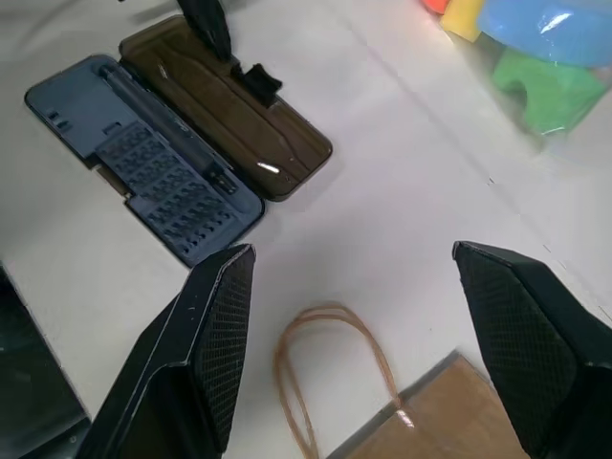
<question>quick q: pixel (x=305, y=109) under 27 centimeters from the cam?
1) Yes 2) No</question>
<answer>2</answer>
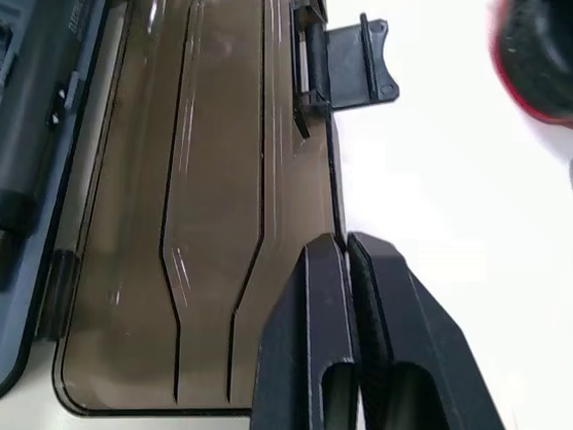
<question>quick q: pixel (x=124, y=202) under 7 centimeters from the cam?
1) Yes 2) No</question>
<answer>2</answer>
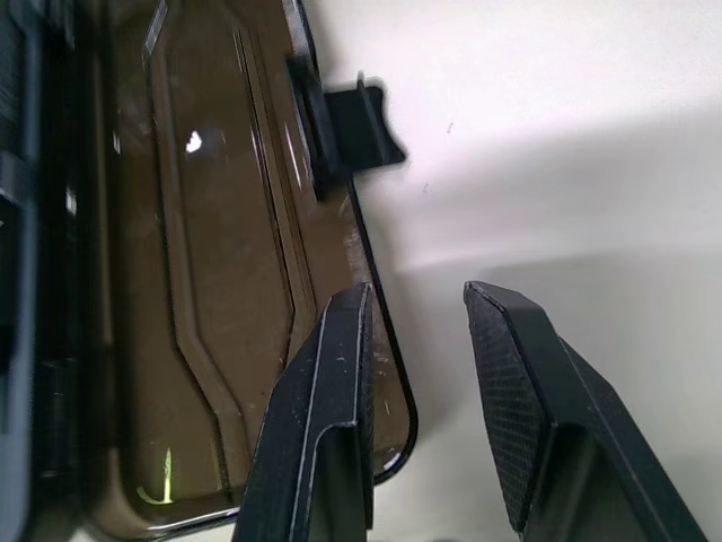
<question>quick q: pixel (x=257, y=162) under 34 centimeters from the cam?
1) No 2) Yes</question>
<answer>2</answer>
